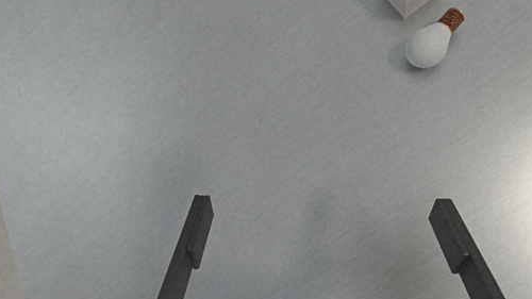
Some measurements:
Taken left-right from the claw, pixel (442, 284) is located 7.6 centimetres to the right.
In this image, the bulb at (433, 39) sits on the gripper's right.
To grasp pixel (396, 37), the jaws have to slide right.
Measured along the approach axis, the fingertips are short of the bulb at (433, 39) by 10.5 centimetres.
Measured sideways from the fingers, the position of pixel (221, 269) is 6.1 centimetres to the left.
